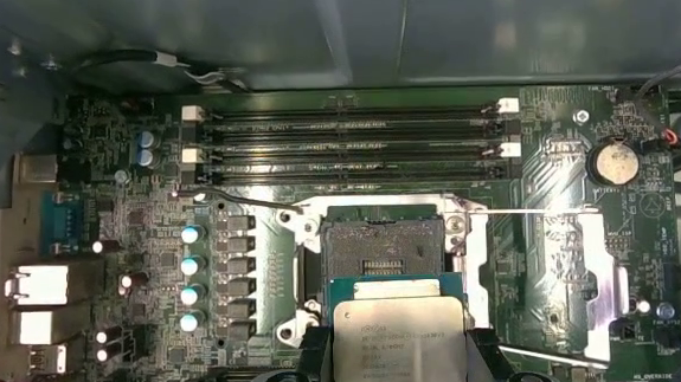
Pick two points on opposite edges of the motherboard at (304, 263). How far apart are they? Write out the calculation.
True size ~ 28.3 cm
Edge pixels: (67, 270), (677, 253)
Apparent size = sqrt((677 - 67)**2 + (270 - 253)**2) = 610 px
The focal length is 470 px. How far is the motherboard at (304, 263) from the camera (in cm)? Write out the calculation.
Distance = focal length * true size / apparent size = 470 * 28.3 / 610 = 21.8 cm
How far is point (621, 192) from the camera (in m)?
0.23
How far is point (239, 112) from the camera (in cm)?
23.3
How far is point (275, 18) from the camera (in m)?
0.15
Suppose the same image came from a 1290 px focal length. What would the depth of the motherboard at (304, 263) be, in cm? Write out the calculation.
Distance = focal length * true size / apparent size = 1290 * 28.3 / 610 = 59.8 cm
